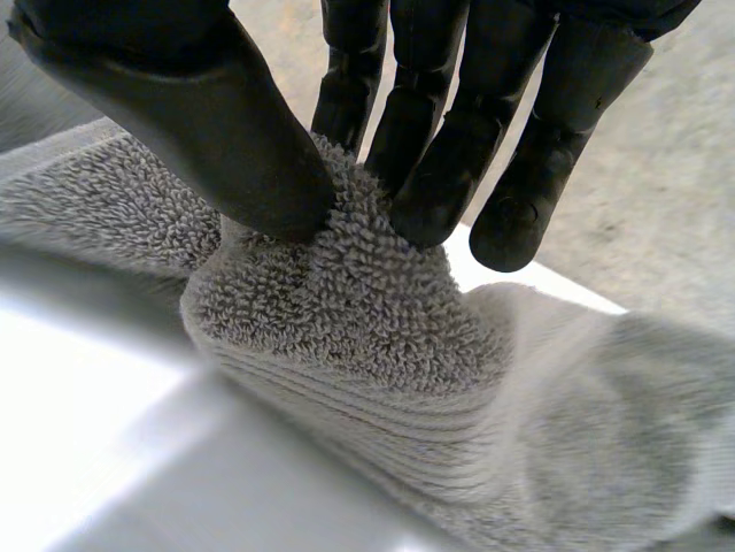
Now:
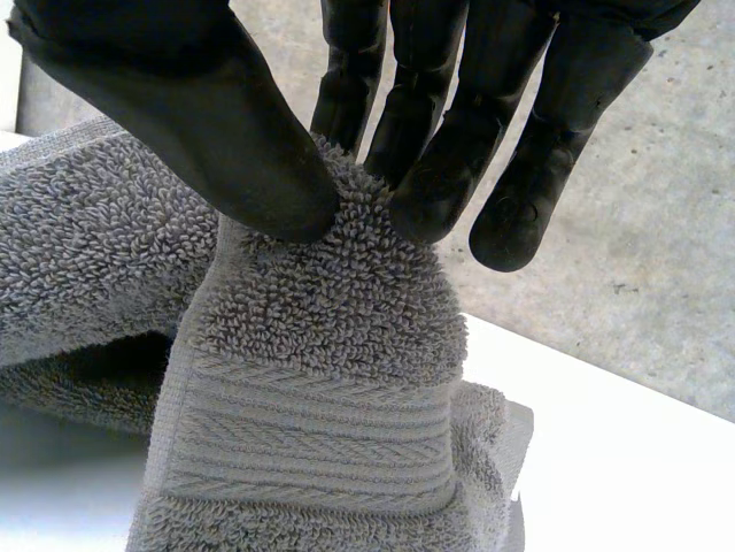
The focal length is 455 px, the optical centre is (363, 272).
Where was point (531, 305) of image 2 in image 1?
[687, 299]
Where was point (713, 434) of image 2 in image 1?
out of view
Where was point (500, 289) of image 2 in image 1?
[651, 276]
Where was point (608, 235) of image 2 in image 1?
out of view
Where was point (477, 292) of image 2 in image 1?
[621, 277]
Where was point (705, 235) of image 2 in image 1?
out of view
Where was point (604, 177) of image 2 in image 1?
out of view
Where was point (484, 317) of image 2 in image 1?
[625, 306]
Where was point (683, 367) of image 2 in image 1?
out of view
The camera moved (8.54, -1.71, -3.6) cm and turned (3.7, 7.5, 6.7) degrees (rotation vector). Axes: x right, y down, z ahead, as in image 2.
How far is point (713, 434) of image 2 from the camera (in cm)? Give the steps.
Same point in image 1: out of view, so can't triangulate
Depth: about 51.0 cm
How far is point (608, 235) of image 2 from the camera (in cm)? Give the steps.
Same point in image 1: out of view, so can't triangulate
Depth: about 55.6 cm
